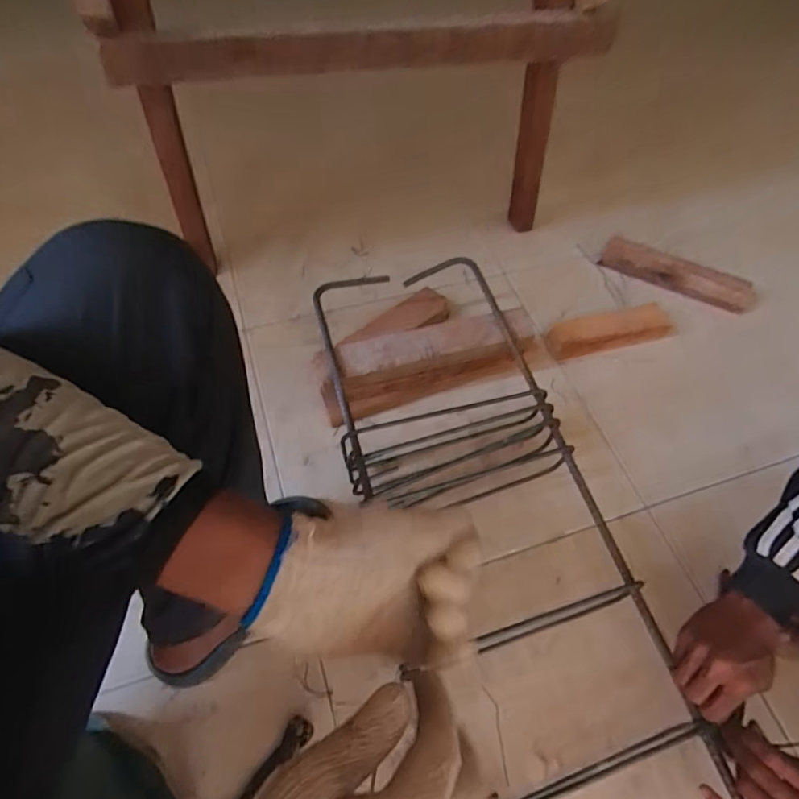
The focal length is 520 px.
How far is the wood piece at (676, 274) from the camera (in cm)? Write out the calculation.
Opposite edges: (602, 249), (756, 302)
Actual span ~ 32.4 cm
Apparent span = sqrt((756 - 602)**2 + (302 - 249)**2) = 163 px
Depth = focal length * actual span / apparent span = 520 * 32.4 / 163 = 103.4 cm
